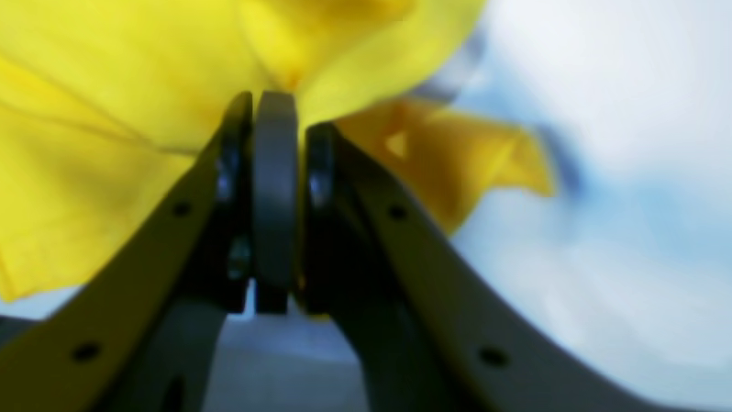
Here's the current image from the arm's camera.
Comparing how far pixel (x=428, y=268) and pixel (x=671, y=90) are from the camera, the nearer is pixel (x=428, y=268).
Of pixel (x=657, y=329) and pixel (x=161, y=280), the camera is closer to pixel (x=161, y=280).
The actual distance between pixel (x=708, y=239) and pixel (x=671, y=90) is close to 0.040 m.
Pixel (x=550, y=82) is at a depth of 0.130 m.
